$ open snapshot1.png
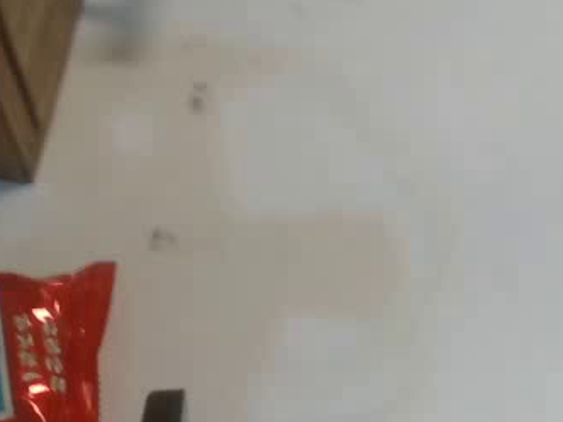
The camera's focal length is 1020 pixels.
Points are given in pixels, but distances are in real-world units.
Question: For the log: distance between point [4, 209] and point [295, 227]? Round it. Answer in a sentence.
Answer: The direct distance between point [4, 209] and point [295, 227] works out to 12 centimetres.

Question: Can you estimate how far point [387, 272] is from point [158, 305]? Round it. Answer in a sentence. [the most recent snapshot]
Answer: The vector from point [158, 305] to point [387, 272] has a length of 10 centimetres.

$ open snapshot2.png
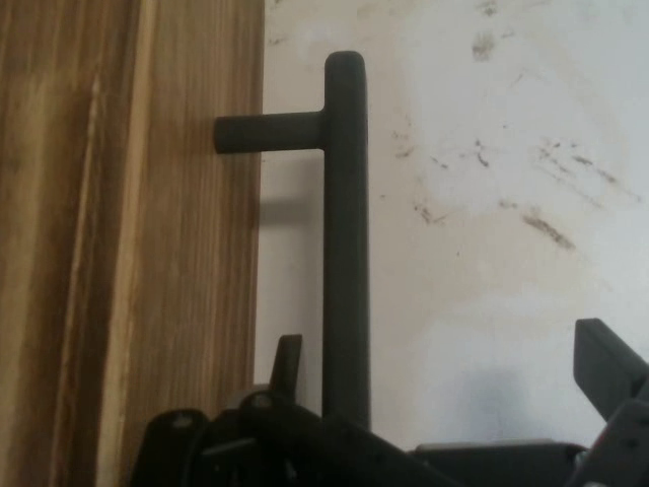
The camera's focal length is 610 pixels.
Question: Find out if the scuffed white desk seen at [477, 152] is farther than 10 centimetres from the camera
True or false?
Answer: true

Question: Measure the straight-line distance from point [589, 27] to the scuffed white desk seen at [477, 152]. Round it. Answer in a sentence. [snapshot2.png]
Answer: Taking depth into account, point [589, 27] and the scuffed white desk seen at [477, 152] are 8 centimetres apart.

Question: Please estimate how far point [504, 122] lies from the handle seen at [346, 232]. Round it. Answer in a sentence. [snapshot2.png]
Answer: The 3D distance between point [504, 122] and the handle seen at [346, 232] comes to 10 centimetres.

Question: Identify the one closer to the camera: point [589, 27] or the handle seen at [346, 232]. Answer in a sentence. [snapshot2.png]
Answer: Between the handle seen at [346, 232] and point [589, 27], the nearer to the camera turns out to be the handle seen at [346, 232].

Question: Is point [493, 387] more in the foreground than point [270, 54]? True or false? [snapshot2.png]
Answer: true

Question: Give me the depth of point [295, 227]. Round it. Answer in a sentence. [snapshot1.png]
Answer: The camera is separated from point [295, 227] by 43 centimetres.

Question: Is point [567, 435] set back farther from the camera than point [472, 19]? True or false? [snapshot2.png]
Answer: false

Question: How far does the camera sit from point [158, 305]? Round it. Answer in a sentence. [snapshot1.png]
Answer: Along the camera's viewing axis, point [158, 305] is 42 centimetres out.

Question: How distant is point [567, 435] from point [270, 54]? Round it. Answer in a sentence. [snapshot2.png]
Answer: As the crow flies, point [270, 54] to point [567, 435] is 22 centimetres.

